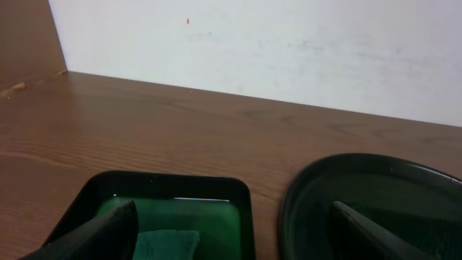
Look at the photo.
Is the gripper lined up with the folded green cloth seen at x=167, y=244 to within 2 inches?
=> no
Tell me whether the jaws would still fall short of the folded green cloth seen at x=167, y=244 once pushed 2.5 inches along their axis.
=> yes
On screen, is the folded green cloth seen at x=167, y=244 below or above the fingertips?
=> below
